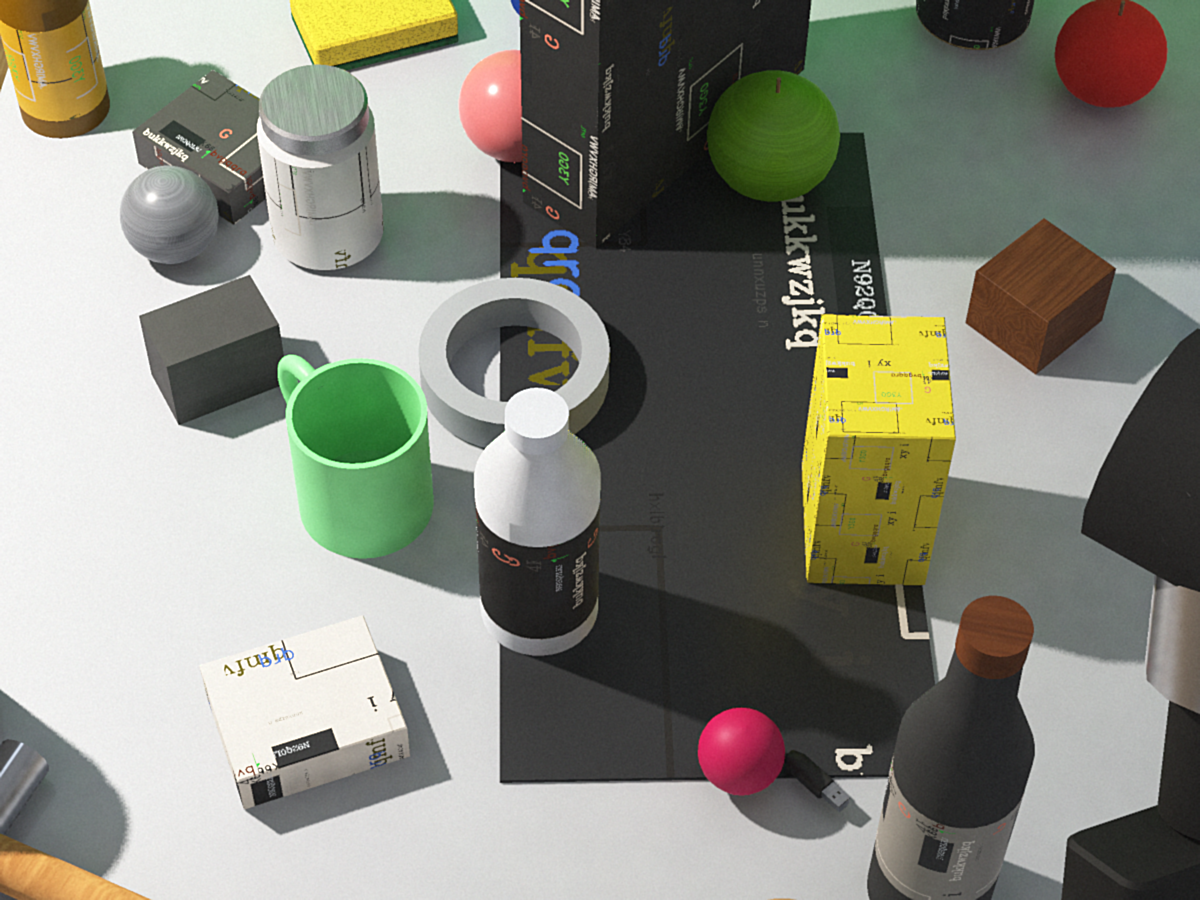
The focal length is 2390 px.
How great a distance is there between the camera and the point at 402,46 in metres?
1.50

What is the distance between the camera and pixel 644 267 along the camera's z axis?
4.598ft

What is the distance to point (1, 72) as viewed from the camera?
2567mm

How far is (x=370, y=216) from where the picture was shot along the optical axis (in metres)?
1.38

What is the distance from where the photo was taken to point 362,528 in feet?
4.11

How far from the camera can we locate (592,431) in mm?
1327

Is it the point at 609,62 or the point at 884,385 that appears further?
the point at 609,62

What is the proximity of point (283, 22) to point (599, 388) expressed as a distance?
37.6 cm

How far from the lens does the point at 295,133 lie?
1314 millimetres

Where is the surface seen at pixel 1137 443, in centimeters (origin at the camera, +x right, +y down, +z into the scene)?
(17.7, -0.2, 78.7)

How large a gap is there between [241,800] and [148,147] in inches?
17.44

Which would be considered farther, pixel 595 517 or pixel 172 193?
pixel 172 193

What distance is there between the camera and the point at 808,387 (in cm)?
134.8

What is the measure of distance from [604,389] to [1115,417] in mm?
287

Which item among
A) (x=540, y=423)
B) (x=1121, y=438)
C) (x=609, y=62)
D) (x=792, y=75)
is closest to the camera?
(x=1121, y=438)

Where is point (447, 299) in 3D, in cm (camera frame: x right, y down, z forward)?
(-8.6, -8.5, 135.3)

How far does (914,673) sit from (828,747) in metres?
0.07
